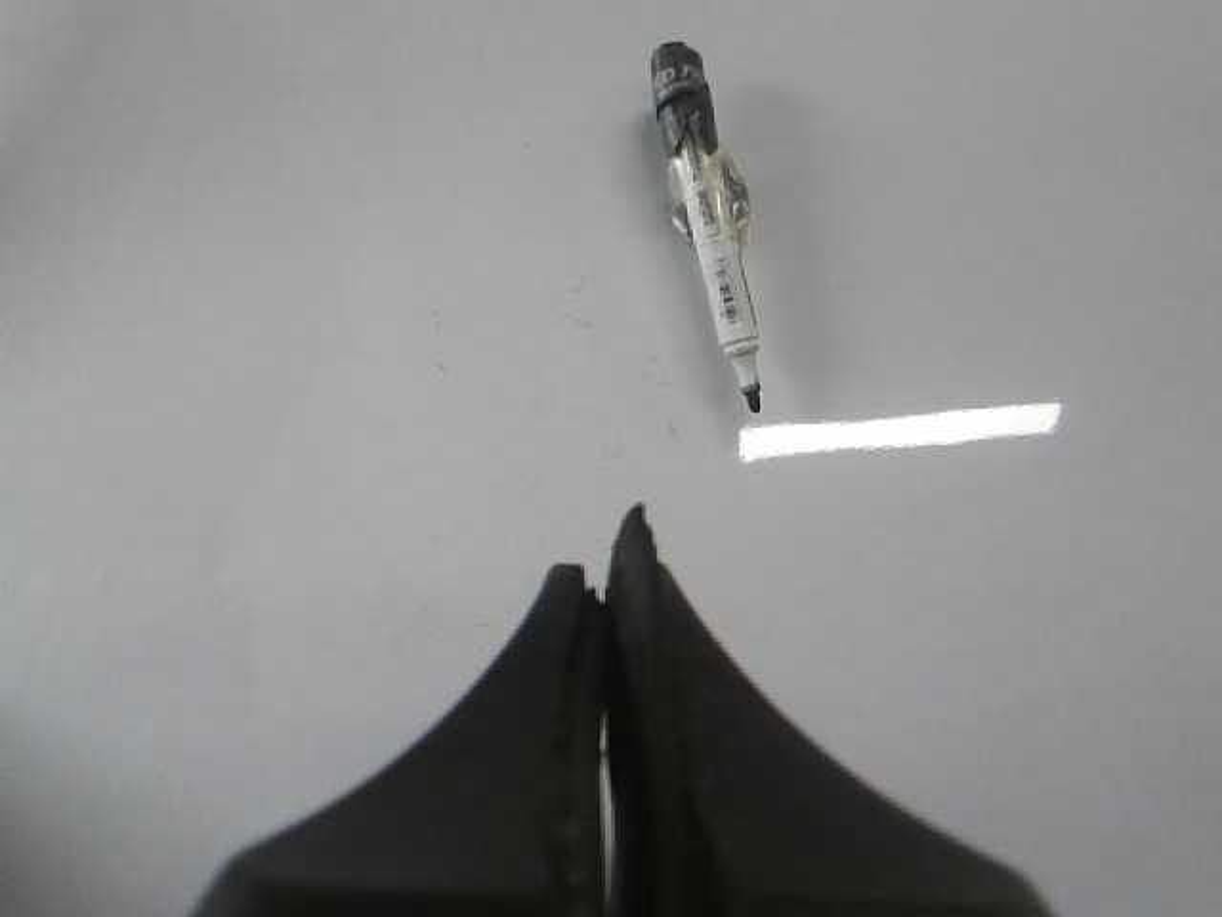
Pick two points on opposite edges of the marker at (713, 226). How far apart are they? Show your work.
Real span ~ 2.6 cm
Endpoints: (680, 232), (748, 221)
Span in the image = sqrt((748 - 680)**2 + (232 - 221)**2) = 69 px
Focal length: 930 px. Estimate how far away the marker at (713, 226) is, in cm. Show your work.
Distance from the camera = focal length * real span / span in the image = 930 * 2.6 / 69 = 35.0 cm
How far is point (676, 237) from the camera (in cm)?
36.0
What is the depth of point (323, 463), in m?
0.360
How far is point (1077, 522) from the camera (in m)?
0.339
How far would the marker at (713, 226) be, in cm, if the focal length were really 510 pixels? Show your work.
Distance from the camera = focal length * real span / span in the image = 510 * 2.6 / 69 = 19.2 cm
